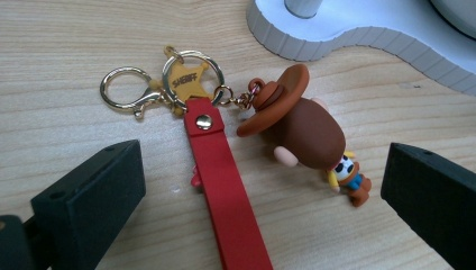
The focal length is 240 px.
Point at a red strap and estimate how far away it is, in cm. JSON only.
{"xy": [244, 253], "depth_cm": 9.0}
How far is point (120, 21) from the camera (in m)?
0.128
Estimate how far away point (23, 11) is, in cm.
11.9
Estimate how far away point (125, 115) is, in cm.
11.1
